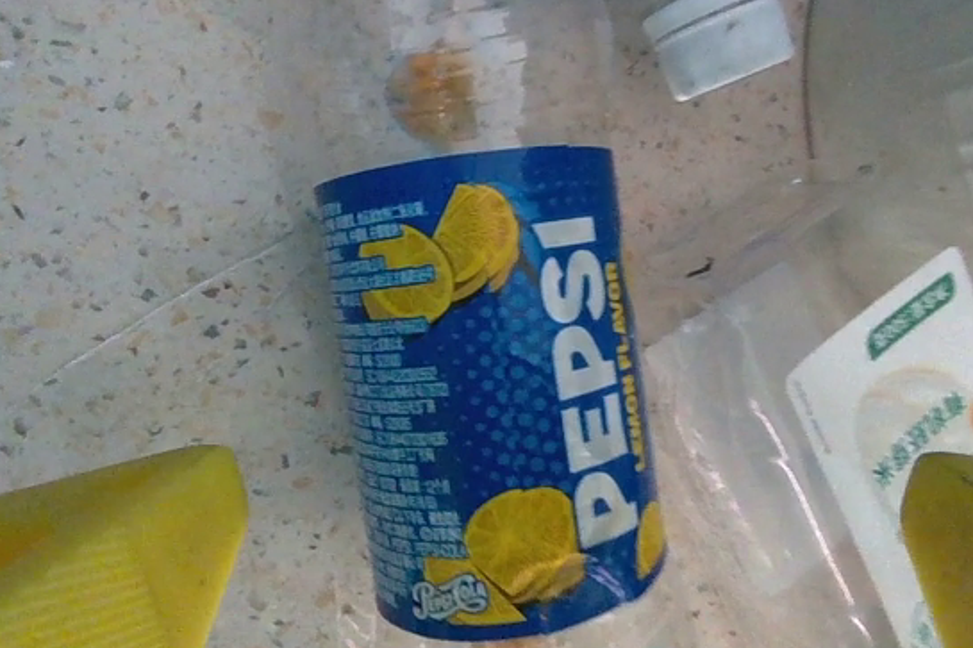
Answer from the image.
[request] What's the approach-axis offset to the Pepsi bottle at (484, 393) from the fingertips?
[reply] 1.8 centimeters from the fingertips.
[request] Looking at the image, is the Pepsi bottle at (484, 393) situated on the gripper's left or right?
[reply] Confirmed: left.
